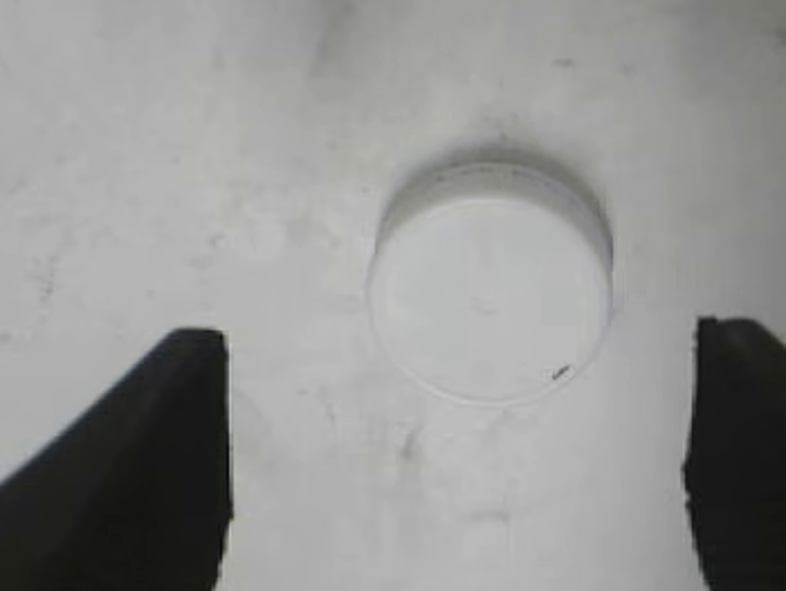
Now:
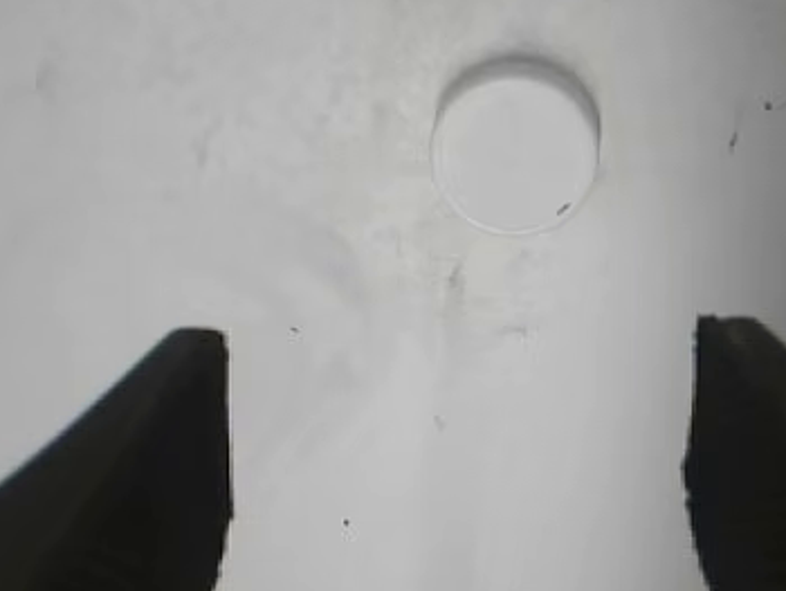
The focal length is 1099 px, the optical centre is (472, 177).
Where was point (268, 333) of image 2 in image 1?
hidden
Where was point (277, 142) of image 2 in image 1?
[153, 271]
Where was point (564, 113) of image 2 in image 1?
[562, 240]
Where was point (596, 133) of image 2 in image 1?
[607, 261]
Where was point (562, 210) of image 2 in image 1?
[559, 371]
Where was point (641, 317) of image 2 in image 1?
[667, 499]
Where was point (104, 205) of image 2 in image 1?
out of view
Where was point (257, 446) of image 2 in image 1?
out of view
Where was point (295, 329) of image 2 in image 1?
hidden
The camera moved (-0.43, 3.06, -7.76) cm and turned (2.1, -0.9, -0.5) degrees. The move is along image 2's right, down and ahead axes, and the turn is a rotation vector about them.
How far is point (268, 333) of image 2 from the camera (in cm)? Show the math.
Same point in image 1: hidden, so can't triangulate
Depth by eye ~ 28.2 cm
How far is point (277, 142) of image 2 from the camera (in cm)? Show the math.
Same point in image 1: (153, 271)
Lens distortion: small
Without the rotation = (153, 271) rotated by (-2.1, 0.9, 0.5) degrees = (169, 308)
Shift in y = 308 - 142 = 166 px
Pixels from centre = 308 - 177 = 131 px
Depth = (focal length * move down - pixels from centre * move ahead) / shift = (1099 * 3.06 - 131 * (-7.76)) / 166 = (3362.94 - (-1016.56)) / 166 = 4379.5 / 166 = 26.4 cm
